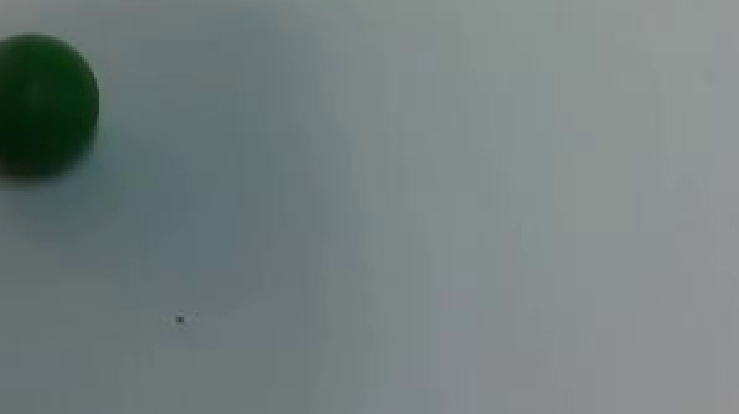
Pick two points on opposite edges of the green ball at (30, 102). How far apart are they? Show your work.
True span ≈ 4.4 cm
Endpoints: (30, 35), (30, 174)
Span in pixels = 174 - 35 = 139 px
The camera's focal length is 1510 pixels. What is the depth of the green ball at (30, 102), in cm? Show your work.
Depth = focal length · true span / span in pixels = 1510 · 4.4 / 139 = 47.8 cm
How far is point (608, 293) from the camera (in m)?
0.453
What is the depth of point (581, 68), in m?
0.515
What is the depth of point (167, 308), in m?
0.456
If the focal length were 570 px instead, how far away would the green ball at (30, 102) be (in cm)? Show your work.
Depth = focal length · true span / span in pixels = 570 · 4.4 / 139 = 18.0 cm
